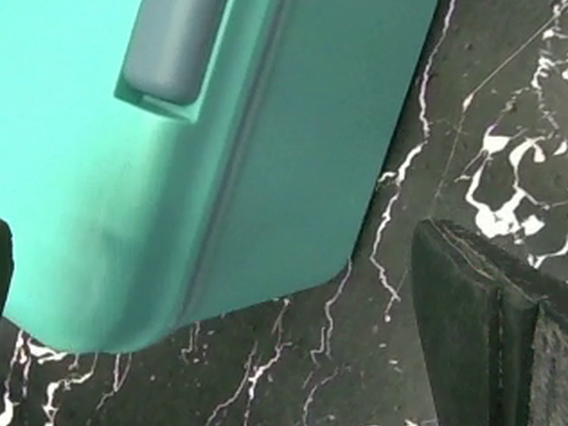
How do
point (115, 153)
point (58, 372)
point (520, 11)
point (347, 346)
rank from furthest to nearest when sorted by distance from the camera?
point (58, 372)
point (347, 346)
point (520, 11)
point (115, 153)

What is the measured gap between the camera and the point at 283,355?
0.325 metres

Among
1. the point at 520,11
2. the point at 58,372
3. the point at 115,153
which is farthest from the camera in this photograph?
the point at 58,372

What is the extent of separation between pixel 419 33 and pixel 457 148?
0.158 feet

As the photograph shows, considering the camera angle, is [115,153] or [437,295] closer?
[437,295]

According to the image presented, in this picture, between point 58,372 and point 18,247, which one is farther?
point 58,372

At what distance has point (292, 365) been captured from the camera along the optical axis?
1.059ft

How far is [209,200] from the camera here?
0.183 meters

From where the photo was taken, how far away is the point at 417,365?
0.295 m

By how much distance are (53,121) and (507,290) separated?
0.123 meters

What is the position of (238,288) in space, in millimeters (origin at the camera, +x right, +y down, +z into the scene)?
(-14, 23, 220)

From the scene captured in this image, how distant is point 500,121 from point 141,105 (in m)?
0.161

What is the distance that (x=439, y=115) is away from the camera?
0.942 ft

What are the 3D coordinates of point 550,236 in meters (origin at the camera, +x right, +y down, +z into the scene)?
(0.099, 0.008, 0.269)

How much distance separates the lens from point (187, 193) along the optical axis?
176mm

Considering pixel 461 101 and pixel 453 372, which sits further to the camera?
pixel 461 101

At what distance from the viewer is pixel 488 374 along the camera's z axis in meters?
0.109

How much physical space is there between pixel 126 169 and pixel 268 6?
0.054 metres

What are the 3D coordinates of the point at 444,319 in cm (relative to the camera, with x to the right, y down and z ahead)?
(2.8, 1.8, 12.9)

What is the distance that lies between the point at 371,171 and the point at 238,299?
9.0 centimetres

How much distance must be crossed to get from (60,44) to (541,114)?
180mm

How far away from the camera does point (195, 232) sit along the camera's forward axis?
18.3cm

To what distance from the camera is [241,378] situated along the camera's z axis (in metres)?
0.336
